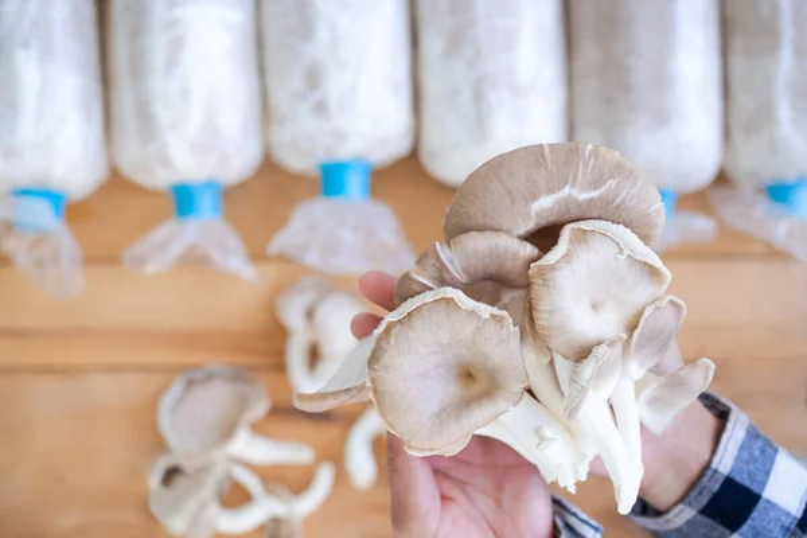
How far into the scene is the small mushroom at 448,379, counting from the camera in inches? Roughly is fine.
15 inches
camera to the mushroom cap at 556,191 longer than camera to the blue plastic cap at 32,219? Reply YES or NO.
NO
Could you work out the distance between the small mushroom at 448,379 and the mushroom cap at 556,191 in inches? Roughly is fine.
4 inches
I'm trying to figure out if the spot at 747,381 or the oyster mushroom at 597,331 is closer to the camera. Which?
The oyster mushroom at 597,331
